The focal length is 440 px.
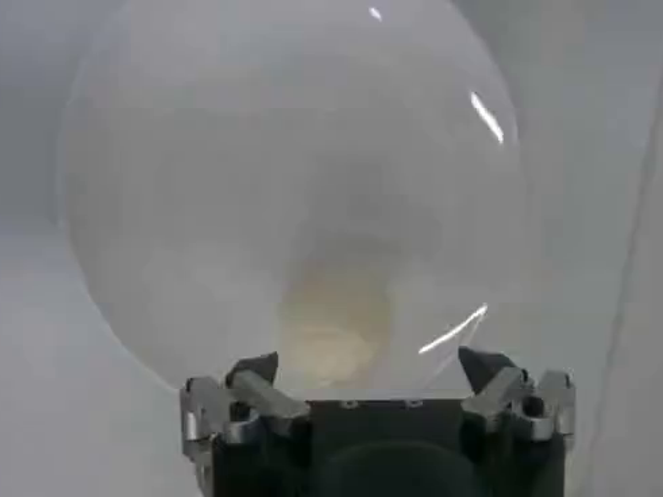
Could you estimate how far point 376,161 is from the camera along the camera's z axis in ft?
1.029

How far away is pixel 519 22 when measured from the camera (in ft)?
1.109

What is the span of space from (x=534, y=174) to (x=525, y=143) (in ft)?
0.086

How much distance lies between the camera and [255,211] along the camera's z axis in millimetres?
294

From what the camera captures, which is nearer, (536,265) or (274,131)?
(274,131)

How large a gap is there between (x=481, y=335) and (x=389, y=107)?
7.67 inches

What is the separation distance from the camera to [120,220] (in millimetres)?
271

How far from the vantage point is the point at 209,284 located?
11.44 inches

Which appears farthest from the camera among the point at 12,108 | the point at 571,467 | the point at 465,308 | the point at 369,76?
the point at 571,467

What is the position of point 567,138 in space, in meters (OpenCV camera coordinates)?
(0.199, -0.093, 0.362)

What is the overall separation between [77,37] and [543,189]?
346 mm

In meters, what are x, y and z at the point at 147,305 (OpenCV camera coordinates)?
(-0.115, 0.036, 0.281)

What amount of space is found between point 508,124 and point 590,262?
152 mm

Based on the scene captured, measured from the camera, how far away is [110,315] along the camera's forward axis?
274mm

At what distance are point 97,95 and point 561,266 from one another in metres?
0.368

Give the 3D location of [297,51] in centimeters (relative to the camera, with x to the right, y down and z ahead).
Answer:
(-2.2, -12.7, 28.7)

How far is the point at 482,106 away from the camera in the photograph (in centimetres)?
31.8

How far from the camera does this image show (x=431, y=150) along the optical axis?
0.322m

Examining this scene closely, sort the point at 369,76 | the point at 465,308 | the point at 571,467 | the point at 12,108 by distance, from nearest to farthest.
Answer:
the point at 12,108 → the point at 369,76 → the point at 465,308 → the point at 571,467

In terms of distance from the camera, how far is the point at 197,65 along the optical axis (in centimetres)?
27.2

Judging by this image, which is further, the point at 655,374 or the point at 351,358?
the point at 655,374

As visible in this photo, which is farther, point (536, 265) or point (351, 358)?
point (536, 265)

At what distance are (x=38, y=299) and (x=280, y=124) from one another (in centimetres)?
18.1
